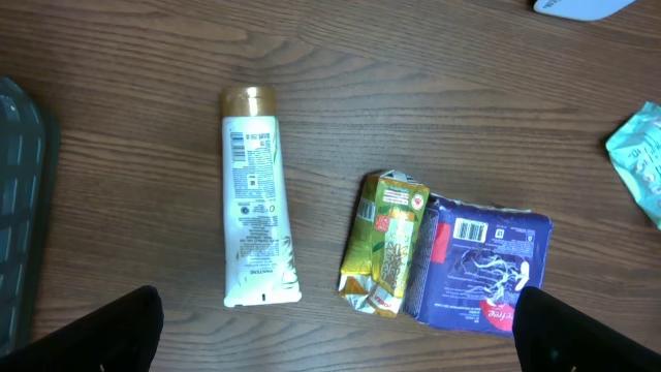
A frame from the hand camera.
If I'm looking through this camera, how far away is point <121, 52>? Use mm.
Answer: 309 mm.
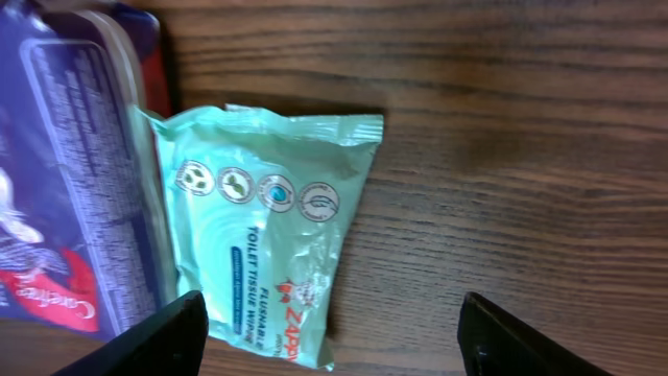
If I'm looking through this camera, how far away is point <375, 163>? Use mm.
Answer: 133 mm.
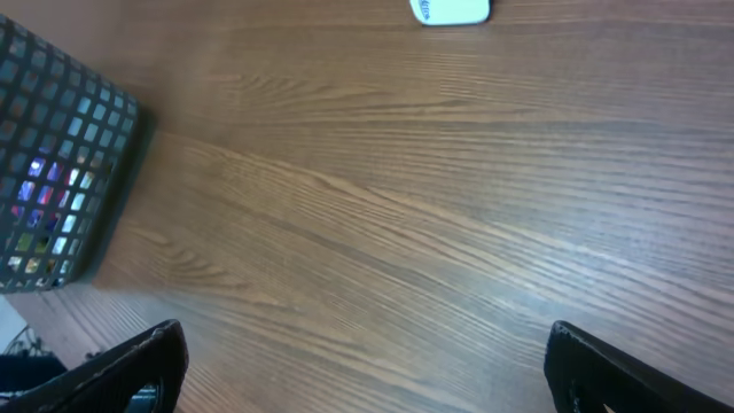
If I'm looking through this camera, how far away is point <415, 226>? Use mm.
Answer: 393 mm.
